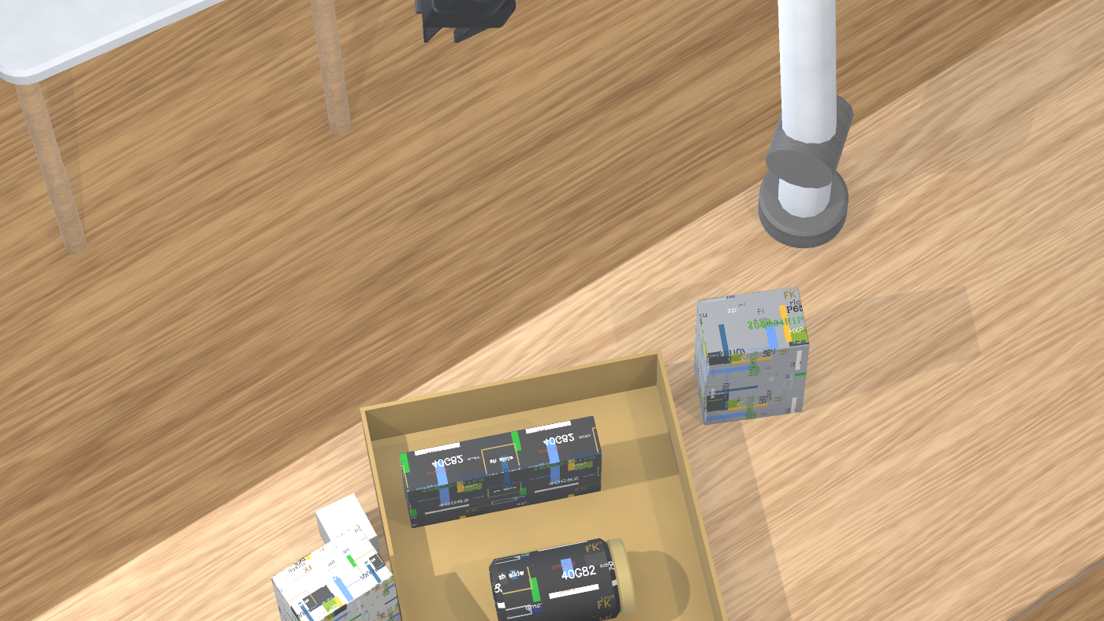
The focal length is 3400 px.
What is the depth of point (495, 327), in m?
4.34
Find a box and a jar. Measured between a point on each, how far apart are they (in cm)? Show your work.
Box: pixel (501, 471), depth: about 324.5 cm
Jar: pixel (564, 583), depth: about 322.2 cm
Difference across the image: about 12.1 cm
Depth difference = 324.5 - 322.2 = 2.3 cm
Distance = sqrt(difference across the image^2 + depth difference^2) = sqrt(12.1^2 + 2.3^2) = 12.3 cm
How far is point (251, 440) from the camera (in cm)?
427.4
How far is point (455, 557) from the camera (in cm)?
331.8
